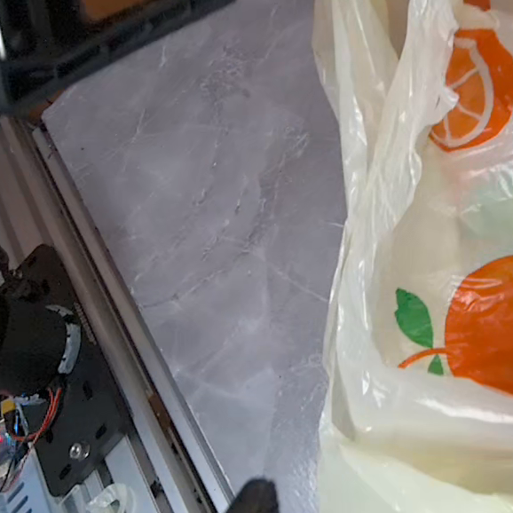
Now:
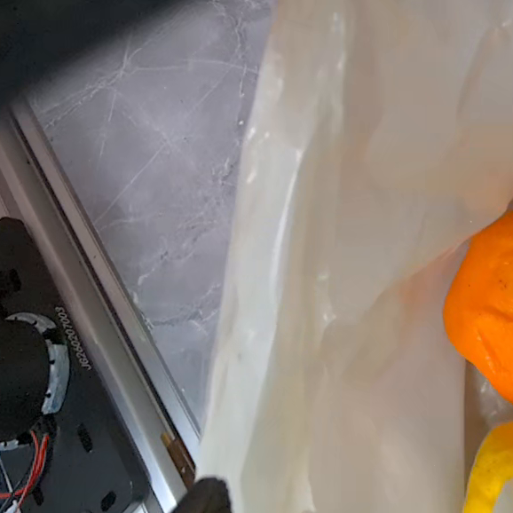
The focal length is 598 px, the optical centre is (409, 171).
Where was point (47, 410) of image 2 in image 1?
[62, 370]
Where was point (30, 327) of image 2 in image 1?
[55, 313]
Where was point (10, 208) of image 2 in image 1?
[45, 238]
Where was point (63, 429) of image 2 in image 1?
[72, 385]
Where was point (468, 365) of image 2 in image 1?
hidden
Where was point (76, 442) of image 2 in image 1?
[81, 393]
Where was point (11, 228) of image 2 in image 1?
[45, 252]
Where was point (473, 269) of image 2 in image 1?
hidden
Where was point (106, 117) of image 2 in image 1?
[121, 170]
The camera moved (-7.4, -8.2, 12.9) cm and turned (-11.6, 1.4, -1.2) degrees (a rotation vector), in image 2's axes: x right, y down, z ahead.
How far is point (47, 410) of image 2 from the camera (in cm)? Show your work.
In image 1: (62, 370)
Lens distortion: small, but non-square pixels can throw off triangulation
Estimated depth ≈ 33.6 cm
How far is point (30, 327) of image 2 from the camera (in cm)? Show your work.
In image 1: (55, 313)
Lens distortion: small, but non-square pixels can throw off triangulation
Estimated depth ≈ 34.6 cm
